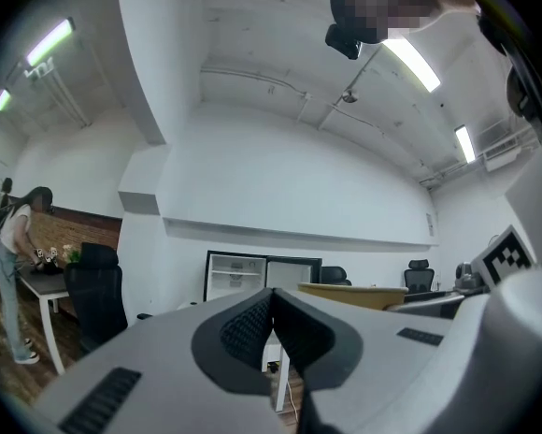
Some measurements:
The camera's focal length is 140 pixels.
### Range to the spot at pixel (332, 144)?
~188.5 centimeters.

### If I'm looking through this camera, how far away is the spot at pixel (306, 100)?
~141.0 centimeters.

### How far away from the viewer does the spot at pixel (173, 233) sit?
~117.2 centimeters.

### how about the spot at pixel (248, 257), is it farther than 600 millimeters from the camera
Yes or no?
Yes.

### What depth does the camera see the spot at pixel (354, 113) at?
~153.8 centimeters.

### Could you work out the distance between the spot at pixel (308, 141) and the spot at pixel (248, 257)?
~167.2 centimeters.

